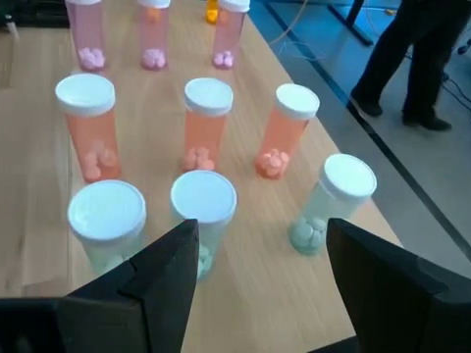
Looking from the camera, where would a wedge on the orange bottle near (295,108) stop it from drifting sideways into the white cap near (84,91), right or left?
Left.

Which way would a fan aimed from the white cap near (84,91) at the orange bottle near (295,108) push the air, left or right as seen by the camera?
Right.

